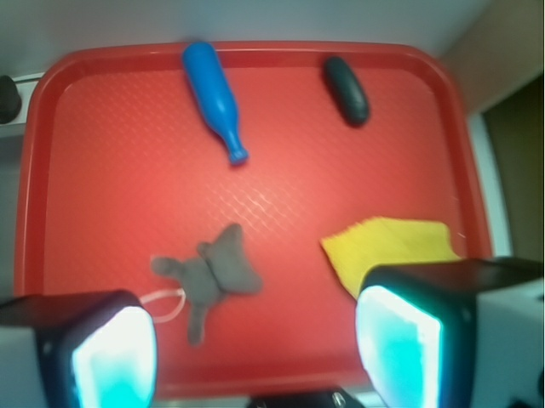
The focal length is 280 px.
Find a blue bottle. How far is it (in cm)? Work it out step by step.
Position in the image: (213, 93)
Edges: (200, 109), (233, 97)
Apparent size = sqrt((233 - 200)**2 + (109 - 97)**2) = 35 px
Actual size ~ 3.0 cm
Depth = focal length * actual size / apparent size = 280 * 3.0 / 35 = 24.0 cm
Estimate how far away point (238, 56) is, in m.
0.263
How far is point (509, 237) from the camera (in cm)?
26.2
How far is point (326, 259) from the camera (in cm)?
24.2
